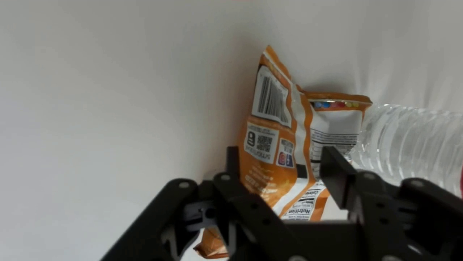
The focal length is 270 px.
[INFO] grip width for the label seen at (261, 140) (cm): 2.0
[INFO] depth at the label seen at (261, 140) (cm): 16.1
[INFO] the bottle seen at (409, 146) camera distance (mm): 196
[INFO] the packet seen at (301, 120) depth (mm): 188
